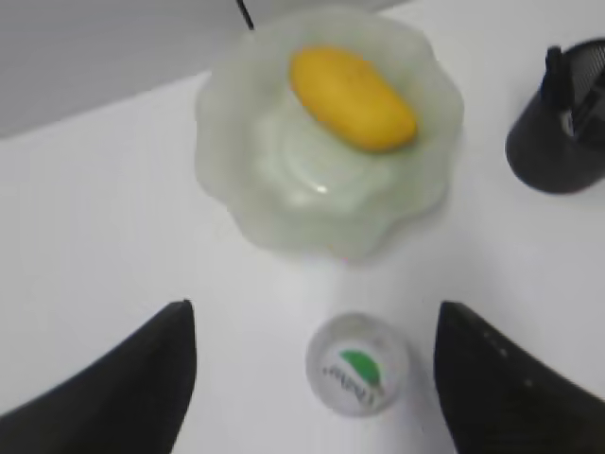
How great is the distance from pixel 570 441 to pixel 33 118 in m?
0.489

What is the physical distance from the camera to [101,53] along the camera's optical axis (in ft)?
1.271

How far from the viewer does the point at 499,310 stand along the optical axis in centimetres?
35.8

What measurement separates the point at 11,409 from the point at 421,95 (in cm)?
42.8

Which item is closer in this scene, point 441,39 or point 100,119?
point 441,39

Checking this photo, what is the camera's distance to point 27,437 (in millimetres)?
64

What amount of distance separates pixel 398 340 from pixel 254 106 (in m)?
0.229

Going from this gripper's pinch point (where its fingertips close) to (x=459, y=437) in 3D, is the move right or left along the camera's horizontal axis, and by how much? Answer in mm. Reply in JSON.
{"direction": "right", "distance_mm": 32}

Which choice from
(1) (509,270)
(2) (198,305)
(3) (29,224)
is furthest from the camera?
(3) (29,224)

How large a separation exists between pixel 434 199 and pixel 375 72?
116 mm

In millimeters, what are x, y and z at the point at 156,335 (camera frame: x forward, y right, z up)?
(98, -30, -26)

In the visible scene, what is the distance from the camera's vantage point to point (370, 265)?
0.379m

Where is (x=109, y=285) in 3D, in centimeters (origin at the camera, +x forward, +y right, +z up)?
(40.9, -16.9, -6.5)

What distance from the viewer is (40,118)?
0.443m

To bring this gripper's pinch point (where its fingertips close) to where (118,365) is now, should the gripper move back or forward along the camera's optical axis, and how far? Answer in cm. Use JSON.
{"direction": "back", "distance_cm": 3.4}

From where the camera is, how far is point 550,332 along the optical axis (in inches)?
13.76

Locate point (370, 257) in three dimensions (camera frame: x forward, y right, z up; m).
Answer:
(0.381, 0.055, -0.038)

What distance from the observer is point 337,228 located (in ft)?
1.215

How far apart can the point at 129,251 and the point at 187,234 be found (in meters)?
0.055

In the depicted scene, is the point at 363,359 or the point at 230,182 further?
the point at 230,182

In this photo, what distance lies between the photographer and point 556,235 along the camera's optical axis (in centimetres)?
36.3

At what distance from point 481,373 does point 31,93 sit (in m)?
0.437

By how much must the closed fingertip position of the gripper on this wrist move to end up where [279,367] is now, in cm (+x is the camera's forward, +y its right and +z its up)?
(25.3, -2.1, -9.0)

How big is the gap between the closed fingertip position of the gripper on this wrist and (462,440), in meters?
0.039

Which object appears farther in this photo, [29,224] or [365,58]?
[29,224]

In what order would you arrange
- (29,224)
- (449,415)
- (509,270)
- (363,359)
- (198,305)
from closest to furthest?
(449,415) → (363,359) → (509,270) → (198,305) → (29,224)

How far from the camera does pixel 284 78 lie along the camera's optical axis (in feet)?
1.324
